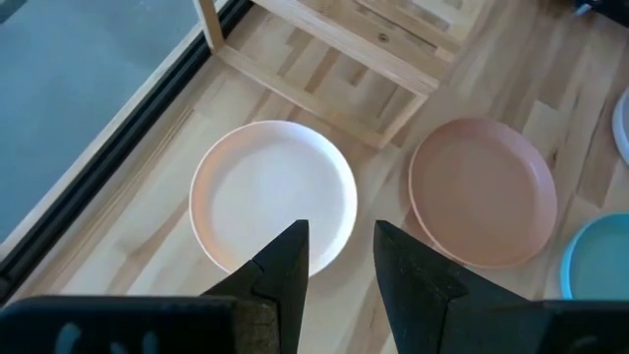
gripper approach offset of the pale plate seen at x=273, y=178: 26.2 cm
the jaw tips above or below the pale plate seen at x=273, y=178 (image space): below
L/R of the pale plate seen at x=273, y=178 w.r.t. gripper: left
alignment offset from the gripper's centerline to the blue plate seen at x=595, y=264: right by 33.5 cm, down by 17.6 cm
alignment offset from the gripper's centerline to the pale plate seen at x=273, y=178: left by 6.2 cm, down by 7.3 cm
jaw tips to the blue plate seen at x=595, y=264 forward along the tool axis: 23.6 cm
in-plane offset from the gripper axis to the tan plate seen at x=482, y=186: right by 19.9 cm, down by 9.0 cm
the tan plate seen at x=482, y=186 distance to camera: 40.3 cm
